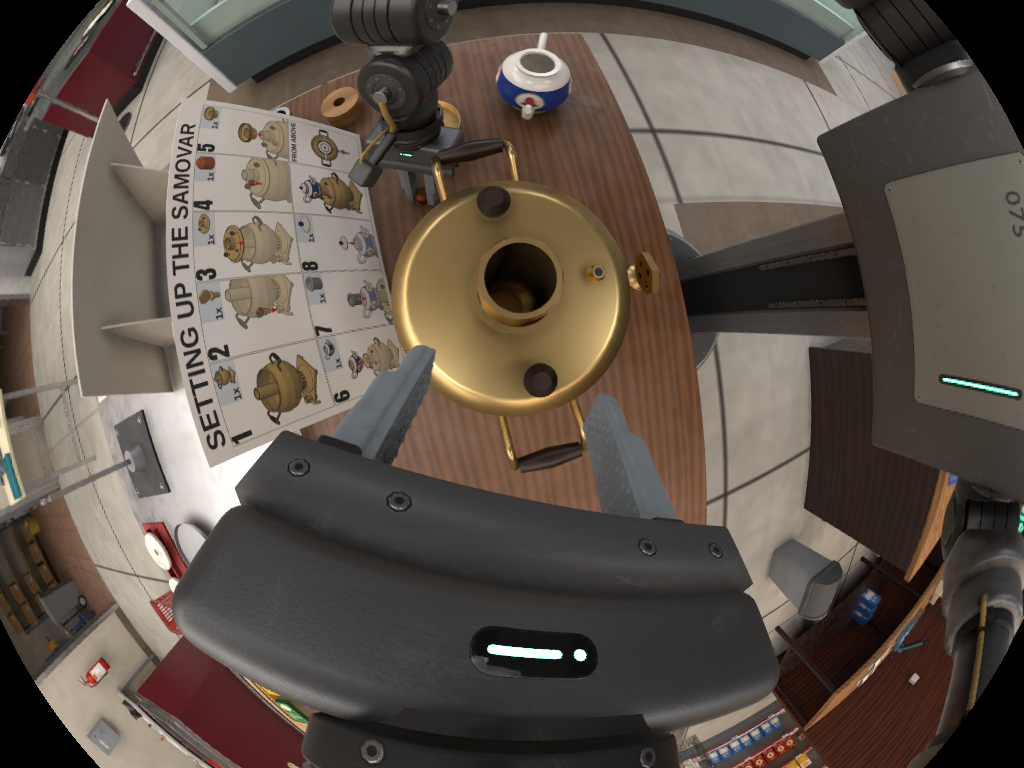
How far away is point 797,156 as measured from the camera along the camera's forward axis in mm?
1112

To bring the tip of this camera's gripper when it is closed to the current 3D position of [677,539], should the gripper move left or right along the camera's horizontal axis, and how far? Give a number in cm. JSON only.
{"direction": "right", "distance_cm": 3.7}

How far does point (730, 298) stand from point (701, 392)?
2.176 feet

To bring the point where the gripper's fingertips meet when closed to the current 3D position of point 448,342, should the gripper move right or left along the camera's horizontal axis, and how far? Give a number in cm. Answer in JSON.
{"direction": "left", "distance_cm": 4.4}

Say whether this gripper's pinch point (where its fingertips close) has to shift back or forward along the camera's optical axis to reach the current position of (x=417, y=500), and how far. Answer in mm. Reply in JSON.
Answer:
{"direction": "back", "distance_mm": 95}

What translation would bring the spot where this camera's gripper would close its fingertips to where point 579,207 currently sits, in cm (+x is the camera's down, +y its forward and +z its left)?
(-13.3, 7.1, -4.9)

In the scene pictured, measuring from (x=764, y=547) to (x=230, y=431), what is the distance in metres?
2.280

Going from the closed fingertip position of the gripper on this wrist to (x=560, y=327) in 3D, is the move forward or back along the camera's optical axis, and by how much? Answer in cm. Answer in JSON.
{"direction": "forward", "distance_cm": 7.8}

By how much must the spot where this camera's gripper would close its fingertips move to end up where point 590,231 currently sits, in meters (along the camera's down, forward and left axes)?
(-0.112, 0.069, -0.056)

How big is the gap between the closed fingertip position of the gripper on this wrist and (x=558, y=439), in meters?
0.365

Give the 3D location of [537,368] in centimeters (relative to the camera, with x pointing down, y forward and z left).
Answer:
(-1.0, 20.9, -1.6)

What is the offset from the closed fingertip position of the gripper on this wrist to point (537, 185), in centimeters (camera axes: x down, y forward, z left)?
(-15.0, 7.0, -1.8)

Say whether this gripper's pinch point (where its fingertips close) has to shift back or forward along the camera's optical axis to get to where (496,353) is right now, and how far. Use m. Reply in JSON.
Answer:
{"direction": "forward", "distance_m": 0.078}

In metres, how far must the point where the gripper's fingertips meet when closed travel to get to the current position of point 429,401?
0.351

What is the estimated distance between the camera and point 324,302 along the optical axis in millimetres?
351

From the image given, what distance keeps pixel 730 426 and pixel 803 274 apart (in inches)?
40.49

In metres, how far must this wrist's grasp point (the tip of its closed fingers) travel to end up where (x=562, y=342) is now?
0.092

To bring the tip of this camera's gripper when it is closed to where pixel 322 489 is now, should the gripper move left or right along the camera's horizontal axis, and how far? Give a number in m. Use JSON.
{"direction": "left", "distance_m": 0.034}

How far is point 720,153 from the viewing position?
1.102 metres

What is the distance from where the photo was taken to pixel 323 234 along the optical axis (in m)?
0.353
